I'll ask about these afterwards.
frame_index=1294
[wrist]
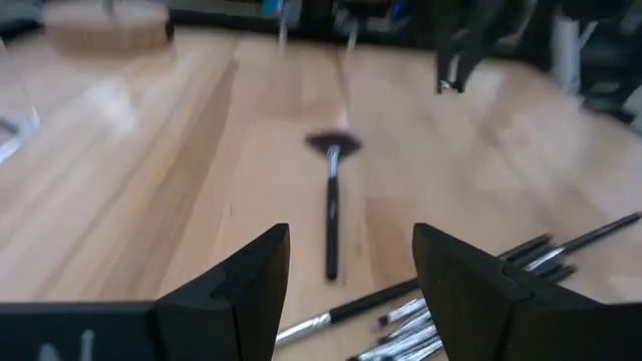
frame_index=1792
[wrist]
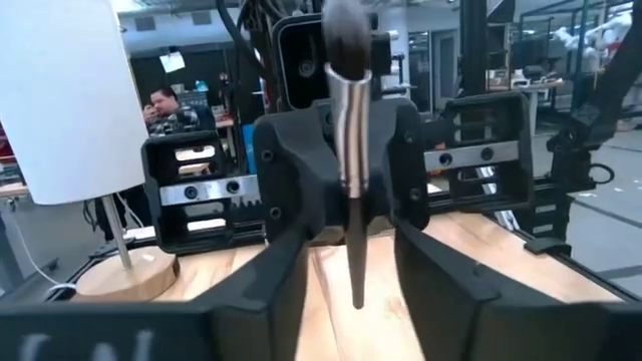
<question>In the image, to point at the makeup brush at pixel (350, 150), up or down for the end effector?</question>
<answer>Up, in its own frame.</answer>
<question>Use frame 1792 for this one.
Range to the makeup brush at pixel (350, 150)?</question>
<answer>Approximately 8.8 centimetres.</answer>
